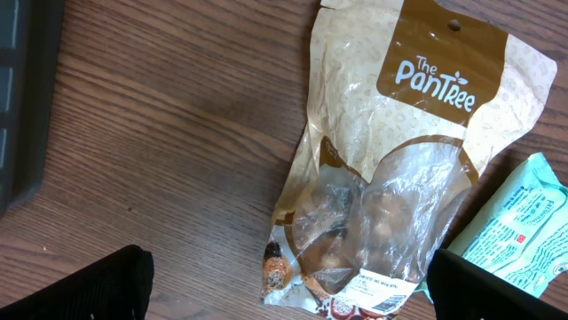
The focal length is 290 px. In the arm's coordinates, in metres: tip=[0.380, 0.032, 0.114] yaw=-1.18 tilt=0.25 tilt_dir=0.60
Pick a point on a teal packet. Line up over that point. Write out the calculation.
Teal packet: pixel (511, 241)
Spot straight below the gripper: (292, 173)
Offset right in the picture ≈ 0.145 m
Offset up in the picture ≈ -0.036 m
Picture right, in the arm's axes = (cos(yaw), sin(yaw)) = (cos(-1.18), sin(-1.18)) = (0.381, -0.925)
Picture up, in the arm's axes = (-sin(yaw), cos(yaw)) = (0.925, 0.381)
Move = offset right * picture right + offset up * picture up = 0.145 * (0.381, -0.925) + (-0.036) * (0.925, 0.381) = (0.022, -0.148) m
New position = tip + move = (0.380, 0.032) + (0.022, -0.148) = (0.402, -0.116) m
Distance to move = sqrt(0.022^2 + (-0.148)^2) = 0.150 m
Lined up before moving (within 0.02 m)? 0.150 >= 0.02, so no
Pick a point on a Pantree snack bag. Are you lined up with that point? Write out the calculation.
Pantree snack bag: pixel (430, 84)
Spot straight below the gripper: (292, 173)
Offset right in the picture ≈ 0.076 m
Offset up in the picture ≈ 0.062 m
Picture right, in the arm's axes = (cos(yaw), sin(yaw)) = (cos(-1.18), sin(-1.18)) = (0.381, -0.925)
Picture up, in the arm's axes = (-sin(yaw), cos(yaw)) = (0.925, 0.381)
Move = offset right * picture right + offset up * picture up = 0.076 * (0.381, -0.925) + 0.062 * (0.925, 0.381) = (0.086, -0.047) m
New position = tip + move = (0.380, 0.032) + (0.086, -0.047) = (0.466, -0.015) m
Distance to move = sqrt(0.086^2 + (-0.047)^2) = 0.098 m
Lined up (within 0.02 m)? 0.098 >= 0.02, so no
